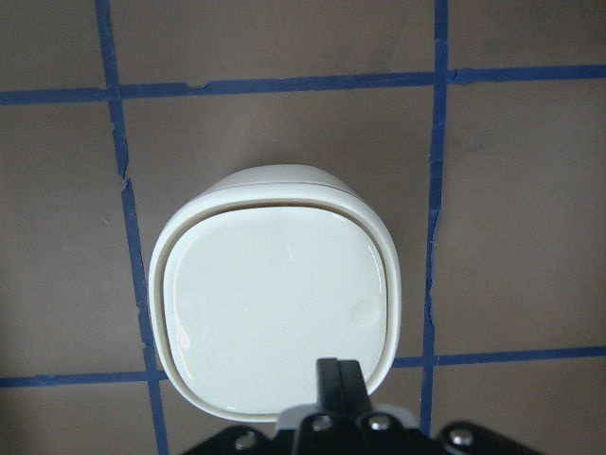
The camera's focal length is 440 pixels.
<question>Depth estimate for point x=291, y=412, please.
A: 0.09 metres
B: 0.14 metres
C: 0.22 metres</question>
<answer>C</answer>
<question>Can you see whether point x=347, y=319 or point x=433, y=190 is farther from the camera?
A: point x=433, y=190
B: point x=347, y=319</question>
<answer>A</answer>
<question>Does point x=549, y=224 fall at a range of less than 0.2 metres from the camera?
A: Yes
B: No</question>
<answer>B</answer>
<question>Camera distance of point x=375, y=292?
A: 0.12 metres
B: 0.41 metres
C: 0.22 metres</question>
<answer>C</answer>
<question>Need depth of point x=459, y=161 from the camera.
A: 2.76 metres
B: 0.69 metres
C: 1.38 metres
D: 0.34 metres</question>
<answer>D</answer>
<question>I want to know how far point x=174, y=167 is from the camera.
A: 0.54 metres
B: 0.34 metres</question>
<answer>B</answer>
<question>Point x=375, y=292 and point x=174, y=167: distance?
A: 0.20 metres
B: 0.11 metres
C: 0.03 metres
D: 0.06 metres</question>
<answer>A</answer>
